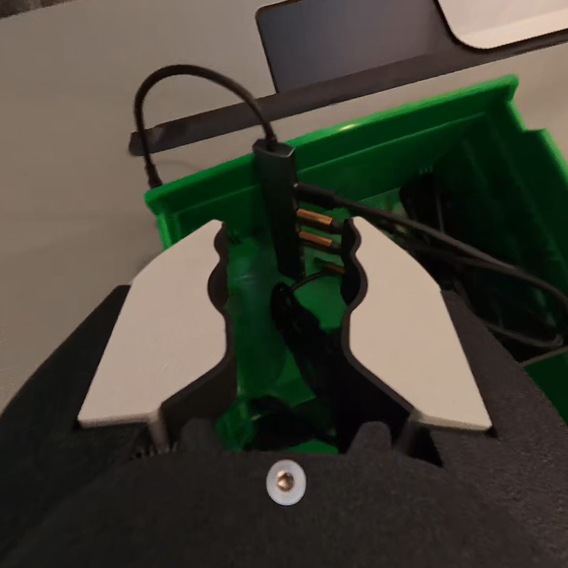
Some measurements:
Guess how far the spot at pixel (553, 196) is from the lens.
Approx. 17.2 cm
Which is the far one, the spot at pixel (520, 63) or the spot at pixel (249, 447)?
The spot at pixel (520, 63)
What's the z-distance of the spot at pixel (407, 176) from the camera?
Approx. 25.2 cm
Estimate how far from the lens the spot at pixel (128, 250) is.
Approx. 28.0 cm
